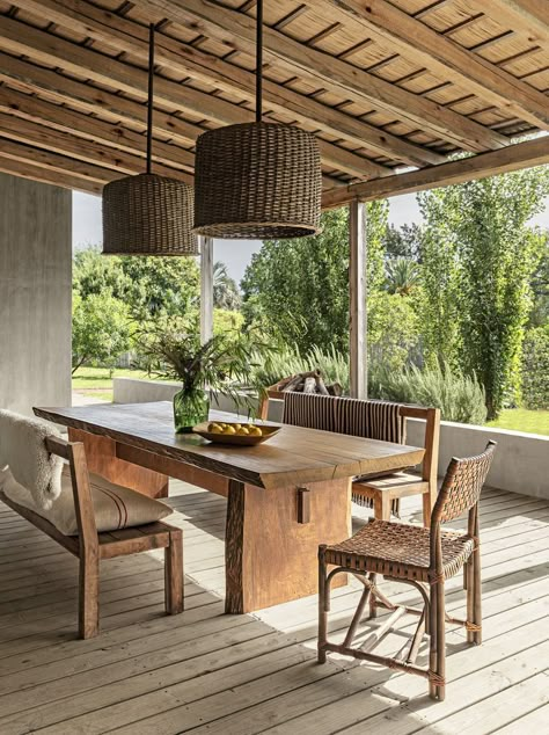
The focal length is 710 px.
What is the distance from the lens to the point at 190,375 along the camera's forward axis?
3.48 metres

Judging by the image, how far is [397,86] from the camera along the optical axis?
437 centimetres

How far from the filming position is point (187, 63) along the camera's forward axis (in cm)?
423

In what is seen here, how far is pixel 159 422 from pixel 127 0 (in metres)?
2.16

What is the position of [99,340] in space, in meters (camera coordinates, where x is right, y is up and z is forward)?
(-2.98, 0.46, 11.98)

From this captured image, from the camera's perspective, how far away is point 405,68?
4.18 meters

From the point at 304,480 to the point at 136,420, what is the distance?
160 centimetres

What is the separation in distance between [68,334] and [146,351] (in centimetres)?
500

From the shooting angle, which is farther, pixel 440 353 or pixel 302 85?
pixel 440 353

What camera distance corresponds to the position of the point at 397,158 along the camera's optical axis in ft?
17.1

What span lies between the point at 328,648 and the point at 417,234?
10019 millimetres

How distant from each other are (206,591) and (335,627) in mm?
677

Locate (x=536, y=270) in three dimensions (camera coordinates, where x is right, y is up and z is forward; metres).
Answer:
(3.55, 1.31, 9.56)

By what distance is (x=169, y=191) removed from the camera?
142 inches

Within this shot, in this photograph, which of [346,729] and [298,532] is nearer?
[346,729]

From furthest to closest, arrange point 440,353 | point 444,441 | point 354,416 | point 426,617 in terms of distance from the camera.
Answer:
point 440,353 → point 444,441 → point 354,416 → point 426,617

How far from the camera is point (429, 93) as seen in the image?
4.42 m

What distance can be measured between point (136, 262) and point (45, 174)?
698cm

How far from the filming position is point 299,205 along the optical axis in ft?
8.56

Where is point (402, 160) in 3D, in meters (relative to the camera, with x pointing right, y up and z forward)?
(0.96, 1.55, 5.29)

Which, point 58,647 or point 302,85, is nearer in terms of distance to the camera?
point 58,647

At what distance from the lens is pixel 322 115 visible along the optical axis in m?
4.86

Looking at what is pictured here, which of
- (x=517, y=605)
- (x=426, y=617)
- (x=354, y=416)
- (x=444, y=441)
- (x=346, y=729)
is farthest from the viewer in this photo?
(x=444, y=441)
